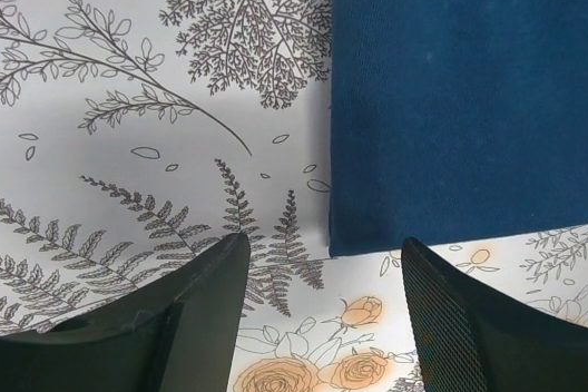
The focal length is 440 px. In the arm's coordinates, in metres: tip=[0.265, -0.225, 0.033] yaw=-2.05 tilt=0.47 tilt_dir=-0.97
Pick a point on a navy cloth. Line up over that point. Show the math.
Navy cloth: at (510, 56)
Where the gripper would land: (310, 219)
Error right in the picture ≈ 0.062 m
Error up in the picture ≈ 0.060 m
Picture right, in the arm's axes = (cos(yaw), sin(yaw)) = (cos(-2.05), sin(-2.05)) = (-0.461, -0.887)
Picture up, in the arm's axes = (-sin(yaw), cos(yaw)) = (0.887, -0.461)
Move = error right · picture right + error up · picture up = 0.062 · (-0.461, -0.887) + 0.060 · (0.887, -0.461) = (0.025, -0.083) m
Goal = tip + move = (0.265, -0.225) + (0.025, -0.083) = (0.290, -0.308) m
Length of the move = √(0.025² + (-0.083)²) = 0.087 m
Lined up already (within 0.02 m)? 0.087 ≥ 0.02, so no
